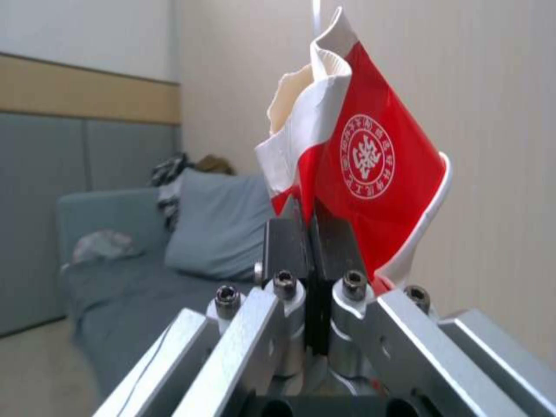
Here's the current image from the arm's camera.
Looking through the camera, the spot at (x=541, y=75) is about 24 inches away.
Of the spot at (x=92, y=268) and the spot at (x=110, y=142), the one in front from the camera's view is the spot at (x=92, y=268).
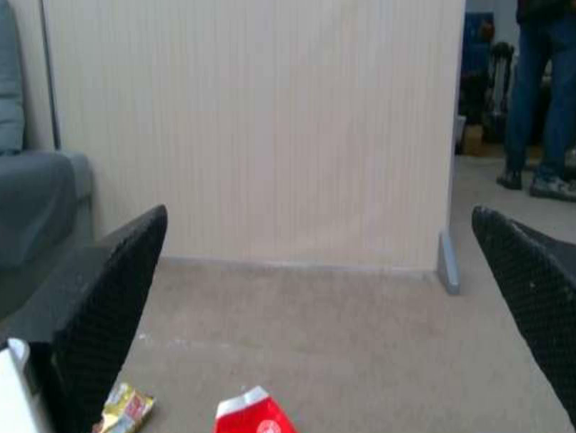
Looking through the camera, the spot at (x=324, y=46) is about 41 inches away.
Of the spot at (x=261, y=337) and the spot at (x=553, y=406), the one in front from the camera's view is the spot at (x=553, y=406).
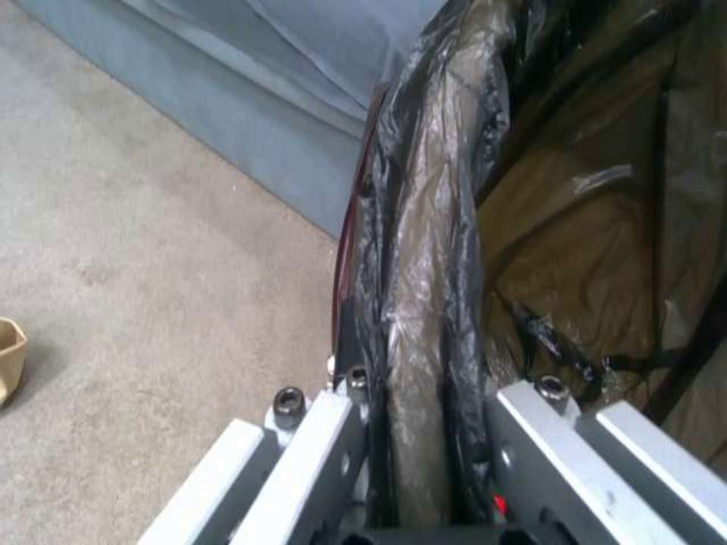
Looking through the camera, the spot at (x=320, y=345) is about 21 inches away.
Of the spot at (x=146, y=515) and the spot at (x=141, y=297), the one in front from the camera's view is the spot at (x=146, y=515).
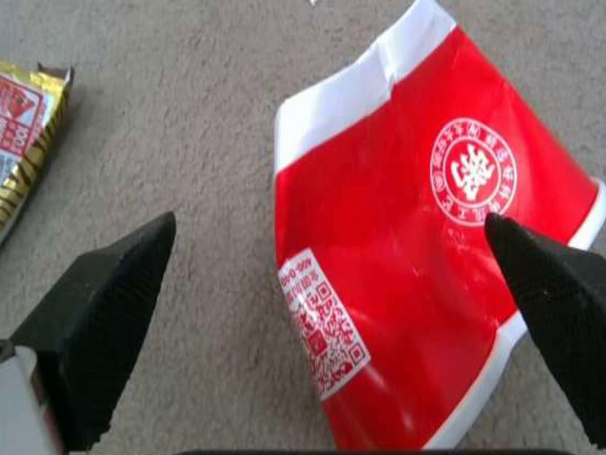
Looking through the camera, the spot at (x=235, y=63) is about 9 inches away.
Of the flattened red-and-white paper cup at (x=415, y=223) and the spot at (x=564, y=359), the one in front from the camera's view is the spot at (x=564, y=359).
